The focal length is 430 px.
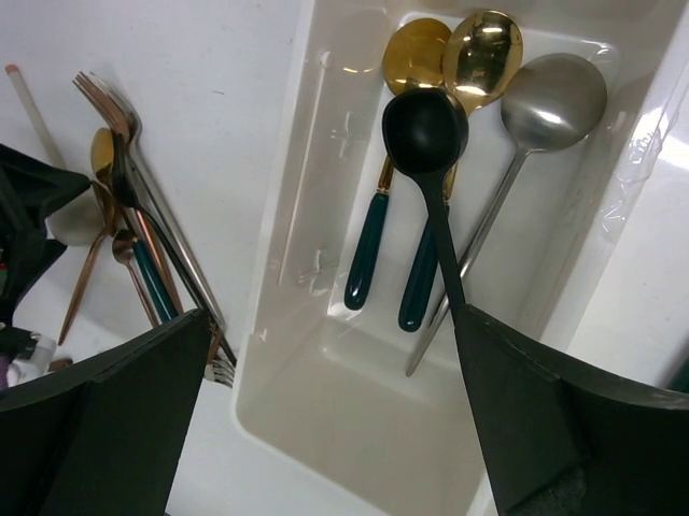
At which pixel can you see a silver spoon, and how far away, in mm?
(554, 102), 214 mm

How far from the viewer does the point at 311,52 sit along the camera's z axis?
186 mm

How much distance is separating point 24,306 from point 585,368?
0.55 meters

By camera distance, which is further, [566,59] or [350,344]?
[350,344]

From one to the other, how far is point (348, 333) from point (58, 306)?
327 millimetres

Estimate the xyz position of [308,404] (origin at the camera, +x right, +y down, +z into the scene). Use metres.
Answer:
(-0.025, 0.094, 0.278)

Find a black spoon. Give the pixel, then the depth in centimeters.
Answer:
(425, 129), 22.3 centimeters

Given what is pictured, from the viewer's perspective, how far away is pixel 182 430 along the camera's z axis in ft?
0.41

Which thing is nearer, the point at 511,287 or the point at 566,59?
the point at 566,59

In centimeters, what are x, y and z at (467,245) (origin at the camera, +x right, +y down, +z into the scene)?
(7.4, -0.9, 25.9)

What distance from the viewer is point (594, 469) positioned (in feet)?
0.21

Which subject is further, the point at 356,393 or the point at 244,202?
the point at 244,202

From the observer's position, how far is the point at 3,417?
61 mm

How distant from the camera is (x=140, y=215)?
35.3 centimetres

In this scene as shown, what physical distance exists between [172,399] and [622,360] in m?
0.24

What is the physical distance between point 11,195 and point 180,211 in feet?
0.36

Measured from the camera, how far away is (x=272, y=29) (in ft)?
0.93

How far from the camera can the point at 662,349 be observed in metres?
0.23

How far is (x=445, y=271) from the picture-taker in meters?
0.25
